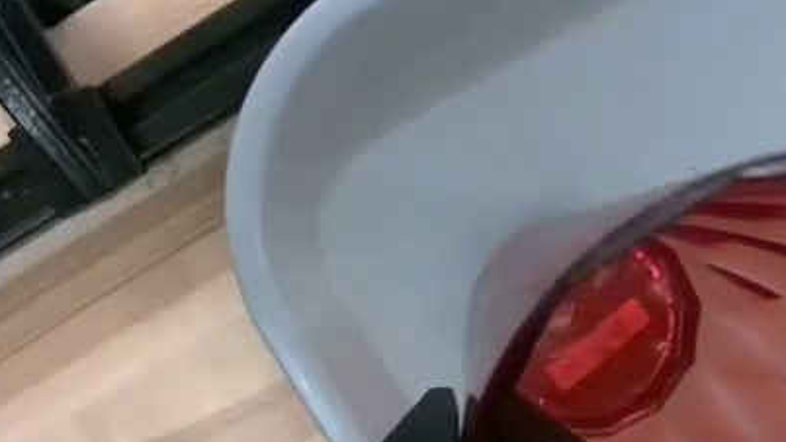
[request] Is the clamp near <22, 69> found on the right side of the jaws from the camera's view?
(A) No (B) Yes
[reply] (A) No
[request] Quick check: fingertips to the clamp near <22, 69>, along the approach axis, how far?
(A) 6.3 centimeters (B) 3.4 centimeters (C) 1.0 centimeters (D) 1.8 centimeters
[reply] (A) 6.3 centimeters
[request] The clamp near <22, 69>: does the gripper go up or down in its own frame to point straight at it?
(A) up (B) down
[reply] (A) up
